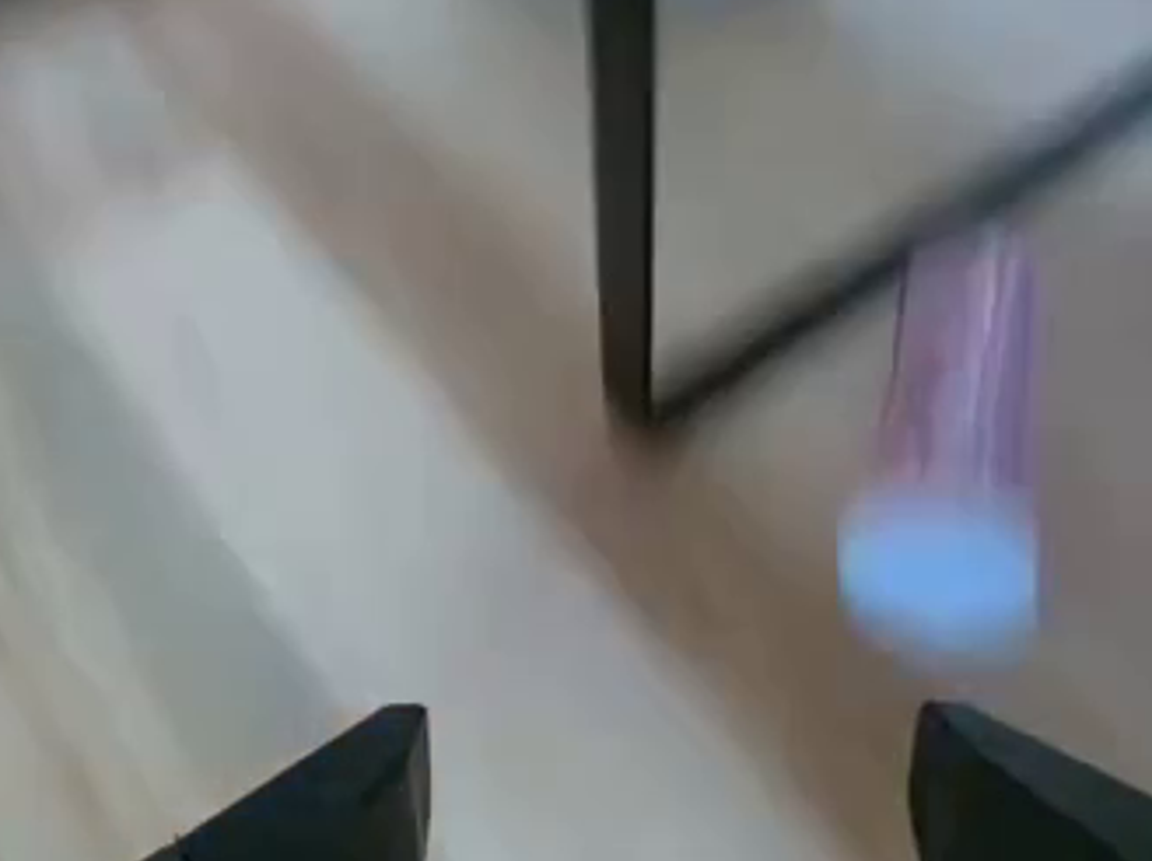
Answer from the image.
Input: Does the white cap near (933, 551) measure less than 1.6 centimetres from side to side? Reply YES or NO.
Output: NO
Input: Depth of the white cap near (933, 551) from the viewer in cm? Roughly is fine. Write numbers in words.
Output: seventeen centimetres
